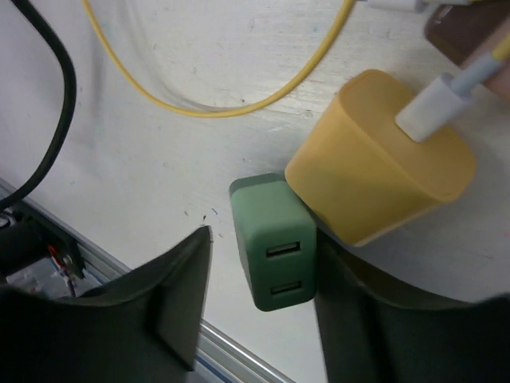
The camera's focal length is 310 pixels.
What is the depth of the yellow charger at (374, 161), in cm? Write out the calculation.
Real span ~ 3.8 cm
Endpoints: (325, 113), (425, 212)
Span in the image = sqrt((425 - 325)**2 + (212 - 113)**2) = 141 px
Distance from the camera = focal length * real span / span in the image = 310 * 3.8 / 141 = 8.4 cm
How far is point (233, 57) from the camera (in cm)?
13.7
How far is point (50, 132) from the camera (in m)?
0.300
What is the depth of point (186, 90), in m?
0.164
